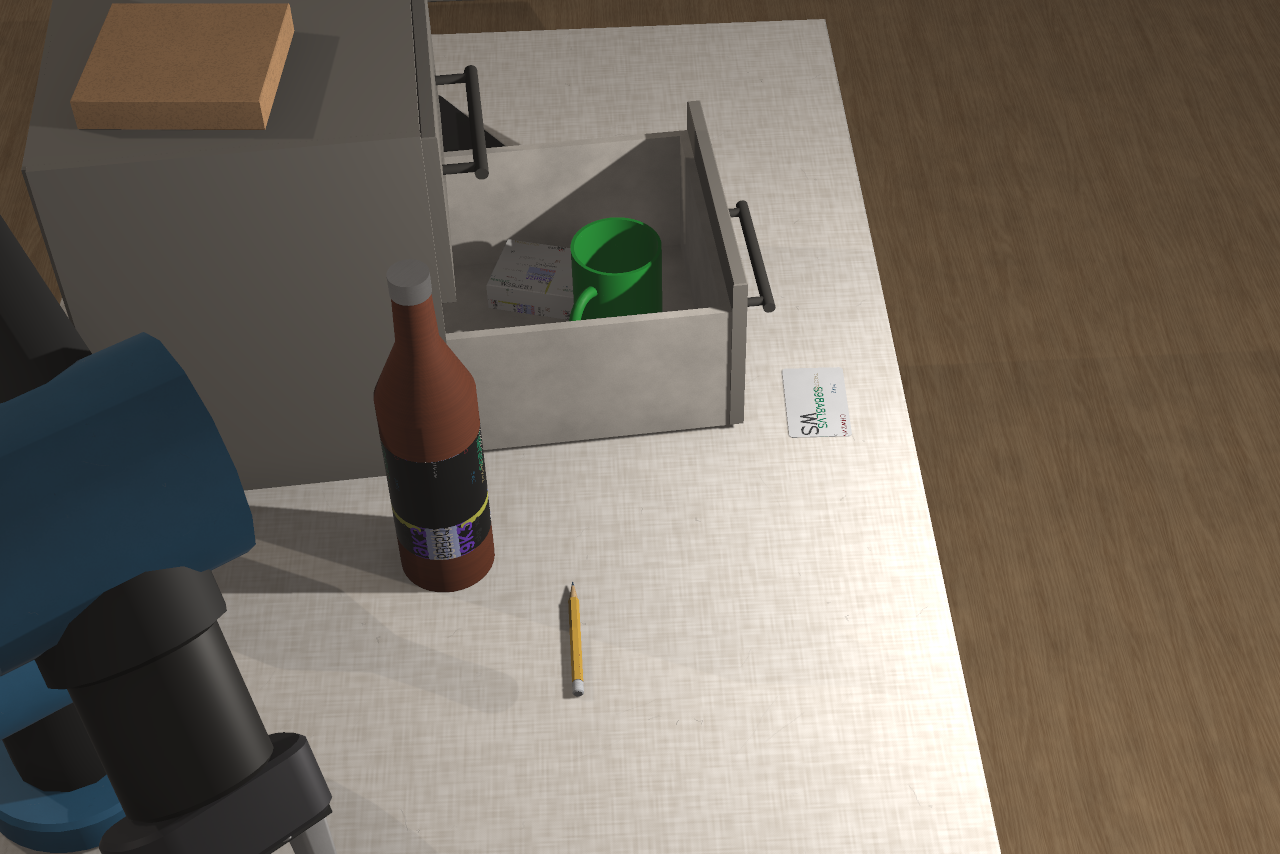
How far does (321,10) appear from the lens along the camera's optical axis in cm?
142.3

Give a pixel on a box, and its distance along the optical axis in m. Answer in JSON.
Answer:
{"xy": [184, 67], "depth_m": 1.326}

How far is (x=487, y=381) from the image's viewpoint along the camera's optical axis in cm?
149.7

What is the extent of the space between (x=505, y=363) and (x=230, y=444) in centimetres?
23.6

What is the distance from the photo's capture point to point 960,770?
1.324 metres

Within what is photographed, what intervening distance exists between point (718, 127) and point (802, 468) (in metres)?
0.491

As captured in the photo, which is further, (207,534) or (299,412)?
(299,412)

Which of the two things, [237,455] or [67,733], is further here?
[237,455]

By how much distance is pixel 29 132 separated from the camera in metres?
1.316

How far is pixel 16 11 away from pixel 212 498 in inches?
107.05

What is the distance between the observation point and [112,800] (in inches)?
50.31

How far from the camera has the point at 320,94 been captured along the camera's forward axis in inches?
52.88

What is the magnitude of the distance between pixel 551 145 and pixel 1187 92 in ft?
5.513

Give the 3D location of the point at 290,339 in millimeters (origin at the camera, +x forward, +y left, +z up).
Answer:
(1422, 273, 68)

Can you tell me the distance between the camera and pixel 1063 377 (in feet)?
8.230

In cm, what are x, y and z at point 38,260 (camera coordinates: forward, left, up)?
(272.6, 90.1, 25.0)

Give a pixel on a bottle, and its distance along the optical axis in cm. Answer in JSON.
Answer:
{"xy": [432, 444], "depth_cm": 133.2}

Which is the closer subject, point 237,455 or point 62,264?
point 62,264

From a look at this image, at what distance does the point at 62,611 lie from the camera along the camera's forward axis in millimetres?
751
